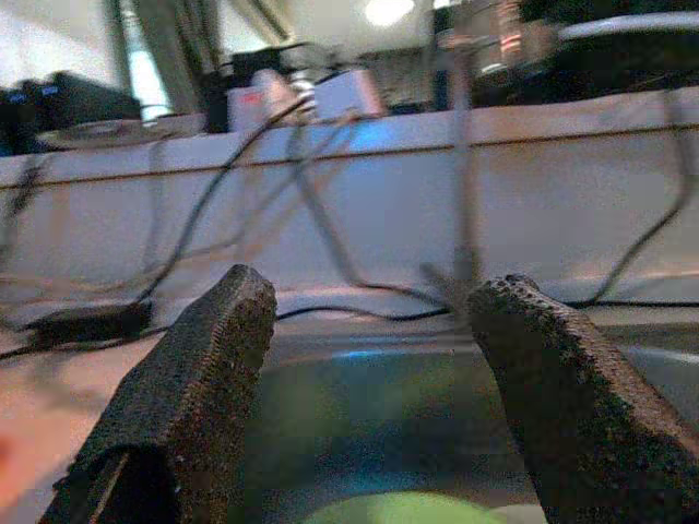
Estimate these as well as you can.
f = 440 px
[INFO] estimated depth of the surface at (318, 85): 19.2 inches
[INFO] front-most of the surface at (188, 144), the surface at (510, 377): The surface at (510, 377)
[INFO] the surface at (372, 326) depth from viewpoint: 20.1 inches
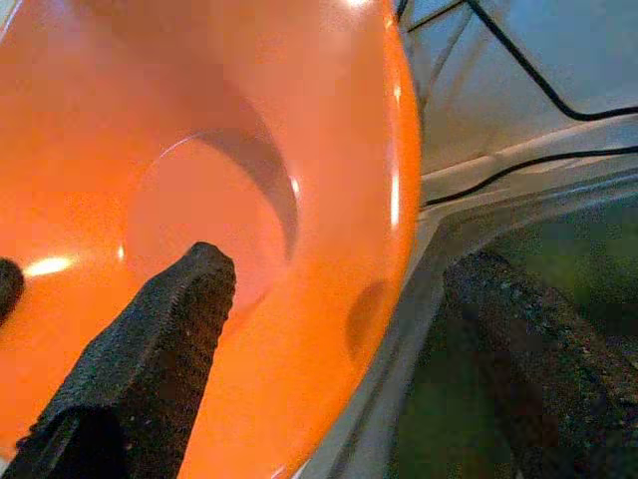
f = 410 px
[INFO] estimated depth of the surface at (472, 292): 3.6 inches
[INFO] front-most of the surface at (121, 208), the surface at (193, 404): The surface at (193, 404)
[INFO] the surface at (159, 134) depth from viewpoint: 8.0 inches
